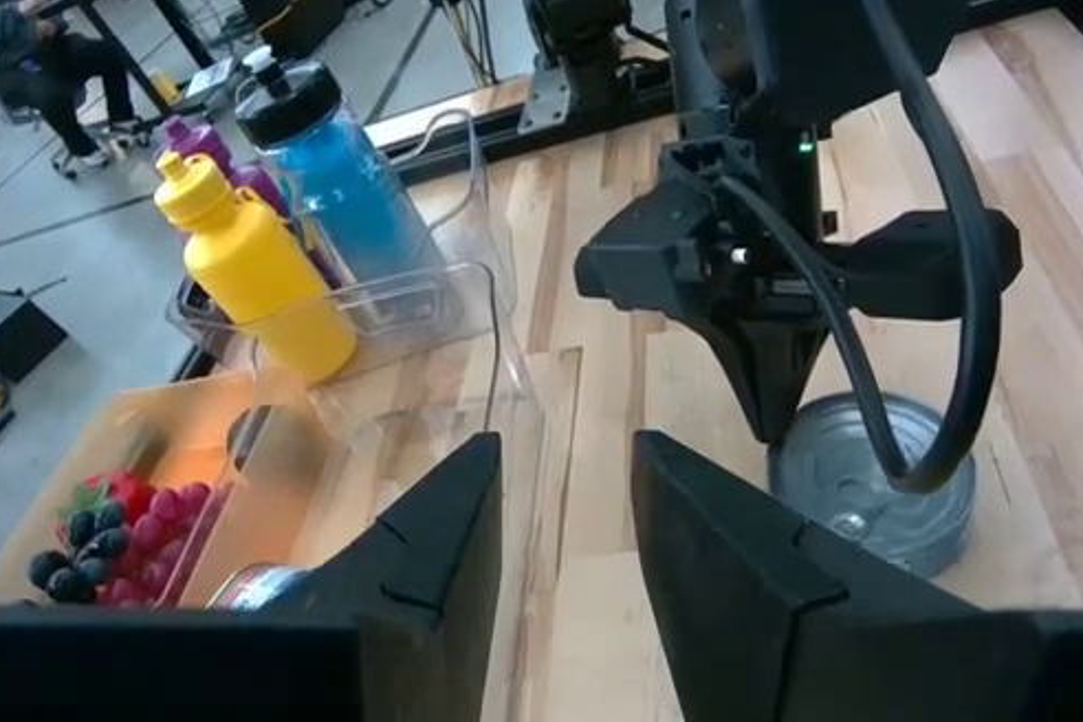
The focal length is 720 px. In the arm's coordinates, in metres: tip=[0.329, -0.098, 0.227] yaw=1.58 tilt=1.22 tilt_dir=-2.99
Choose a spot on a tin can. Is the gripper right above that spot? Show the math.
Tin can: at (263, 580)
Where the gripper would land: below the picture
Error right in the picture ≈ -0.200 m
Error up in the picture ≈ 0.104 m
Picture right, in the arm's axes = (cos(yaw), sin(yaw)) = (cos(1.58), sin(1.58)) = (-0.009, 1.000)
Picture up, in the arm's axes = (-sin(yaw), cos(yaw)) = (-1.000, -0.009)
Move = error right * picture right + error up * picture up = -0.200 * (-0.009, 1.000) + 0.104 * (-1.000, -0.009) = (-0.102, -0.201) m
Target = tip + move = (0.329, -0.098) + (-0.102, -0.201) = (0.227, -0.299) m
Length of the move = sqrt((-0.102)^2 + (-0.201)^2) = 0.225 m
Lined up (within 0.02 m)? 0.225 >= 0.02, so no
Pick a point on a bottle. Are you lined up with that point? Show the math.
Bottle: at (243, 256)
Where the gripper would land: below the picture
Error right in the picture ≈ -0.252 m
Error up in the picture ≈ 0.329 m
Picture right, in the arm's axes = (cos(yaw), sin(yaw)) = (cos(1.58), sin(1.58)) = (-0.009, 1.000)
Picture up, in the arm's axes = (-sin(yaw), cos(yaw)) = (-1.000, -0.009)
Move = error right * picture right + error up * picture up = -0.252 * (-0.009, 1.000) + 0.329 * (-1.000, -0.009) = (-0.327, -0.255) m
Target = tip + move = (0.329, -0.098) + (-0.327, -0.255) = (0.002, -0.353) m
Length of the move = sqrt((-0.327)^2 + (-0.255)^2) = 0.415 m
Lined up (within 0.02 m)? 0.415 >= 0.02, so no
